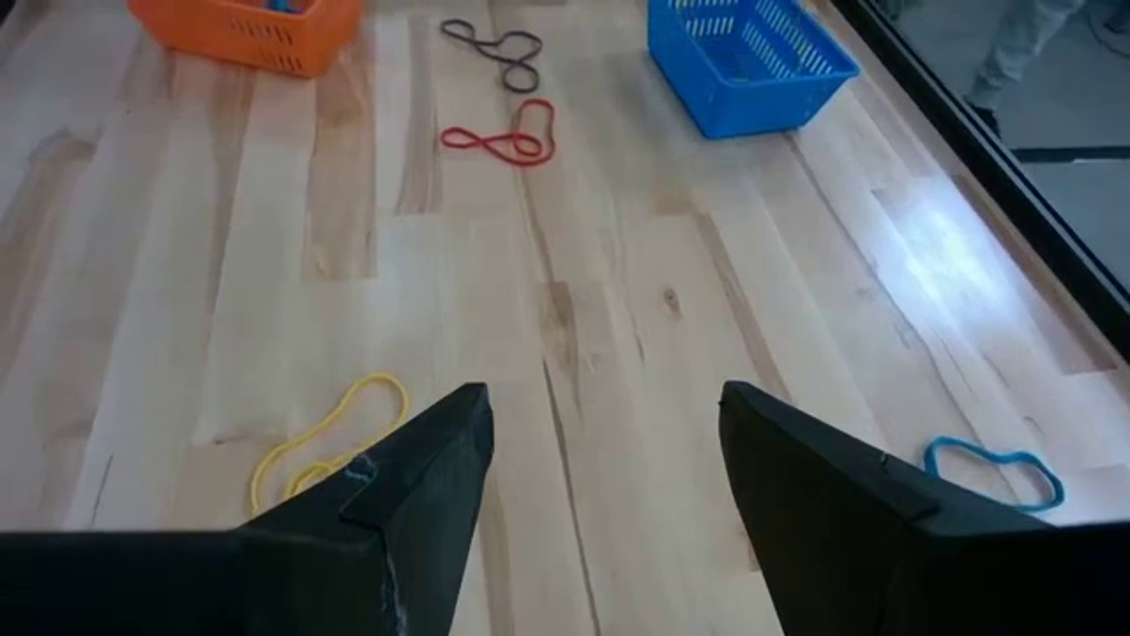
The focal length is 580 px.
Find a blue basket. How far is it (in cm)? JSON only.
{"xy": [754, 68], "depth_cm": 49.0}
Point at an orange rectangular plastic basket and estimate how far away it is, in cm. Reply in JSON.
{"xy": [230, 29], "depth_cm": 40.3}
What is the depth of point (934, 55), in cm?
216.1
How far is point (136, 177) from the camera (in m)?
0.361
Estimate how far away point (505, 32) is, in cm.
49.2
